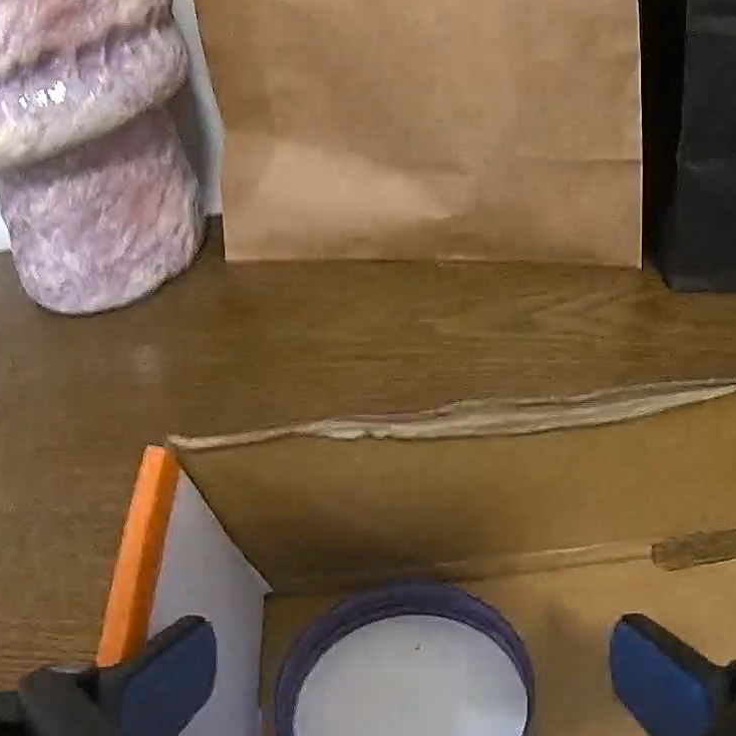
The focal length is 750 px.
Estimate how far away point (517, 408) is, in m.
0.187
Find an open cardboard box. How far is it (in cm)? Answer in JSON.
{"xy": [620, 476], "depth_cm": 20.6}
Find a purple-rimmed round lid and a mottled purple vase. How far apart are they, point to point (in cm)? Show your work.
Purple-rimmed round lid: at (404, 707), depth: about 19.2 cm
Mottled purple vase: at (48, 105), depth: about 26.8 cm
Difference across the image: about 26.4 cm
Depth difference = 26.8 - 19.2 = 7.6 cm
Distance = sqrt(difference across the image^2 + depth difference^2) = sqrt(26.4^2 + 7.6^2) = 27.5 cm
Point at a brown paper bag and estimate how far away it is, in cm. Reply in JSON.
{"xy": [419, 25], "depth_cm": 28.8}
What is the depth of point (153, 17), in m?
0.285
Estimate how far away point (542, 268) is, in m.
0.345
